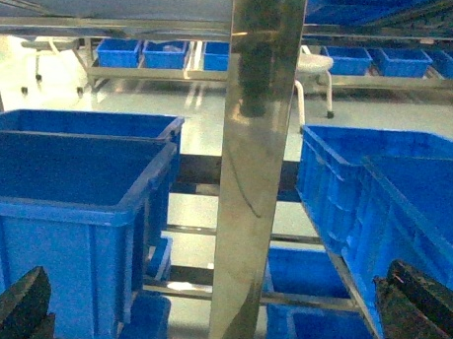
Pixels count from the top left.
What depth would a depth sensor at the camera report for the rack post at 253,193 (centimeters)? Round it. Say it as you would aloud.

twenty-six centimetres

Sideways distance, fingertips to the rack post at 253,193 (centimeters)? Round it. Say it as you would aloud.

four centimetres right

